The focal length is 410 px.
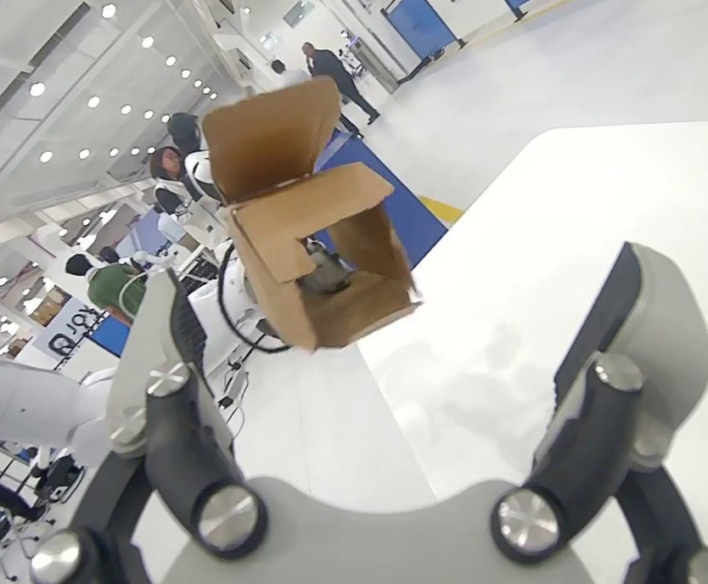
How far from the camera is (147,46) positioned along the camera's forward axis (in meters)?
6.102

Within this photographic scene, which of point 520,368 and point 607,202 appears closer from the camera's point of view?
point 520,368

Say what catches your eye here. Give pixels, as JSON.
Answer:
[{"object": "carton", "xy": [319, 241]}]

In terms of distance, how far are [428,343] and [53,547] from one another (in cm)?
61.2

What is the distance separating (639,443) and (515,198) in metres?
0.725

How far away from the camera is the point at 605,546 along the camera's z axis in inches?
12.74

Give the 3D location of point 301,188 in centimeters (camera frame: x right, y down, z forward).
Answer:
(-2.5, -5.7, 21.8)

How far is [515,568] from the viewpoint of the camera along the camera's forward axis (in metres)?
0.055

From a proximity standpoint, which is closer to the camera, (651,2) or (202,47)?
(651,2)

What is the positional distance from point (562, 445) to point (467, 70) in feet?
16.483

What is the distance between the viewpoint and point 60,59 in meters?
4.991

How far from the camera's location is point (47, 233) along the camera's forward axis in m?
6.151

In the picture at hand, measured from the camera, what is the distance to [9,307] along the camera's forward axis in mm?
6199

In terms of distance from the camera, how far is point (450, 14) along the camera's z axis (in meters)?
4.671

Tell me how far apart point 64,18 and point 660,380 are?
22.104 feet

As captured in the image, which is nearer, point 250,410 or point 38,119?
point 250,410

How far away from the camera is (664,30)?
1.884 metres

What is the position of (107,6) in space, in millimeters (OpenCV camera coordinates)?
(-3358, -3864, 5048)
